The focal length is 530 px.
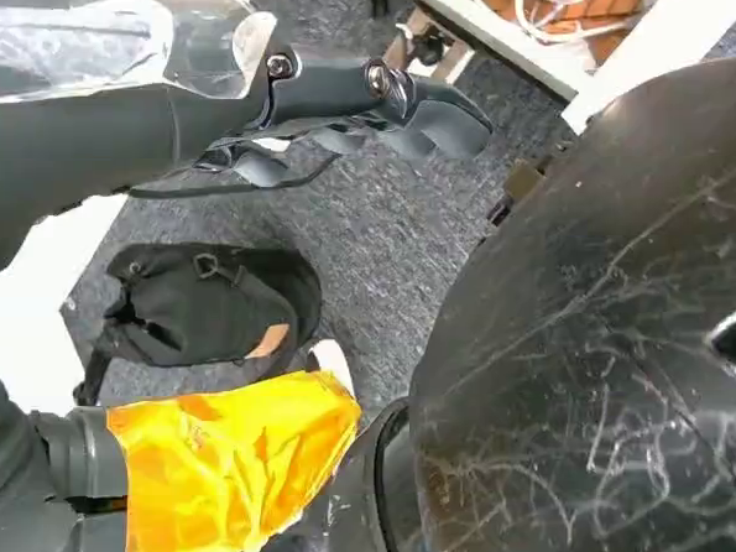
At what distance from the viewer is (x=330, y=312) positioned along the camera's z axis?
6.028 ft

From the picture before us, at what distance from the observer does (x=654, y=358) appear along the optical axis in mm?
74

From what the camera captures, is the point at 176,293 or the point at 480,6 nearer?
the point at 480,6

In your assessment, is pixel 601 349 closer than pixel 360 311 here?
Yes

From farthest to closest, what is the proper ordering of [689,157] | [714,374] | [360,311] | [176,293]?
[360,311], [176,293], [689,157], [714,374]

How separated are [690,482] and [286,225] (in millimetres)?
1874

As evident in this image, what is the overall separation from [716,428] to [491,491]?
0.036 meters

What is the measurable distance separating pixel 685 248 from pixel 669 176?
0.065 feet

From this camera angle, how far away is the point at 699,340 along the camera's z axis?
7.0cm

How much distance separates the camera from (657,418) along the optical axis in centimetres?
6.9

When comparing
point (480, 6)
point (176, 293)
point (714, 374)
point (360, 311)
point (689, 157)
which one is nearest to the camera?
point (714, 374)

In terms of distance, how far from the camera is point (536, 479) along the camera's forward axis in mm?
81

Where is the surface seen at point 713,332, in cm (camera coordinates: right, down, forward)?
(4.4, 0.7, 6.9)

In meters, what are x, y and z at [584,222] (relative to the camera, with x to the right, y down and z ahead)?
(0.044, -0.011, 0.110)

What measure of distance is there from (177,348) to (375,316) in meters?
0.726

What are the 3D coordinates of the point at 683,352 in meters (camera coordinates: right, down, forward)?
(0.042, 0.010, 0.071)

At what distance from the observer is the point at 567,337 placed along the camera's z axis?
91 mm

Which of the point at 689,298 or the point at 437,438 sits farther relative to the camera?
the point at 437,438

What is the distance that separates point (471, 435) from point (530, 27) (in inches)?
19.85

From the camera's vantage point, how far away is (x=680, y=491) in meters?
0.063

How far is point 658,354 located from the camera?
7.4 cm

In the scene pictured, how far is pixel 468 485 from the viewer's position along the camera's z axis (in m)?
0.092

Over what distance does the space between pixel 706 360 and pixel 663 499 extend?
18 mm
